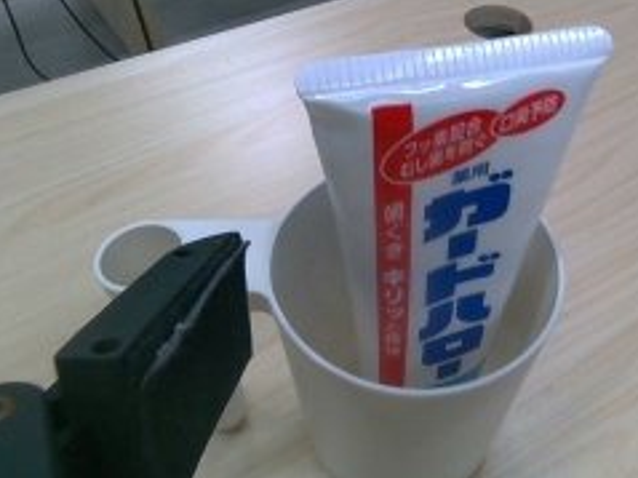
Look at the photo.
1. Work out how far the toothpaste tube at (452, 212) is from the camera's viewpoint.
12.2 cm
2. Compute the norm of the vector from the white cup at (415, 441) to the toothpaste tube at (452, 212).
6.2 cm
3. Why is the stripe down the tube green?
It isn't green; the stripe is red.
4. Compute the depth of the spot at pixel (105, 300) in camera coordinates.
26.5 cm
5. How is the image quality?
The image is a little soft and grainy, but the large lettering is still readable.
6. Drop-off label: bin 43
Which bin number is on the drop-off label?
Bin 43
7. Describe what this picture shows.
A white tube with Japanese writing stands in a pale cup on a light wood-grain table, with part of a dark gripper at the lower left.
